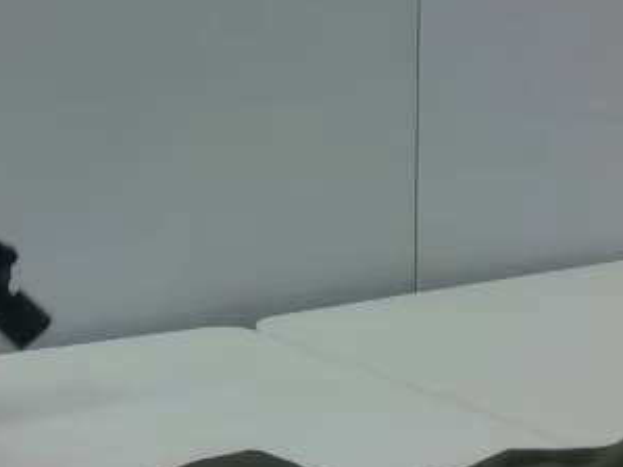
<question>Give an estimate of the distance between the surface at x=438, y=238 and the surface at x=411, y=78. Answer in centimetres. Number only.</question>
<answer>14.3</answer>
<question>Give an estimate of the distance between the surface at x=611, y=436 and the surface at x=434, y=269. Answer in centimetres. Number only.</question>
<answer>41.2</answer>
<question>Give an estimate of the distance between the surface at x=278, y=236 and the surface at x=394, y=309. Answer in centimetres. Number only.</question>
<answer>10.8</answer>
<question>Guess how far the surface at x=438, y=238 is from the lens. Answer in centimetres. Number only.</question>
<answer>110.2</answer>
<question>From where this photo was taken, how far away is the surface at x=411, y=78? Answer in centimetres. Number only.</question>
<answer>105.6</answer>
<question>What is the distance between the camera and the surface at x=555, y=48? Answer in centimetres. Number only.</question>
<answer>114.0</answer>
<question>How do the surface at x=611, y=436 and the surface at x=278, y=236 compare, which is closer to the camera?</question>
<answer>surface at x=611, y=436</answer>
